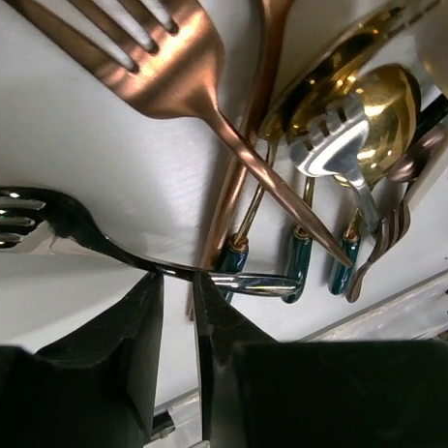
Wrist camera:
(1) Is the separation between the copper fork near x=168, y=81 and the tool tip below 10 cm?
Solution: Yes.
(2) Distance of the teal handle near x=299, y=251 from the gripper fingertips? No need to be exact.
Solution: The gap is 7 cm.
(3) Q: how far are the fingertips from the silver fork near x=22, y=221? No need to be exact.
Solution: approx 7 cm
